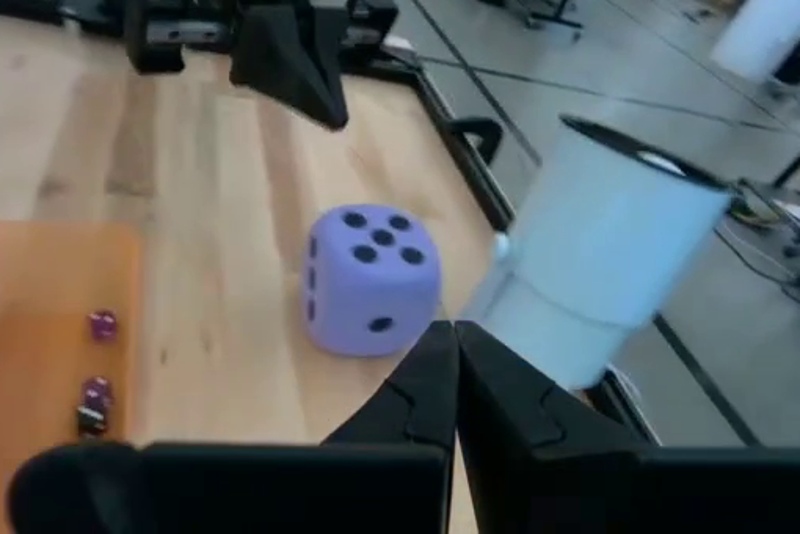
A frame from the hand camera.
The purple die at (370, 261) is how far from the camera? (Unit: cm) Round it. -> 33
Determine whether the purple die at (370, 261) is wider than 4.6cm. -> Yes
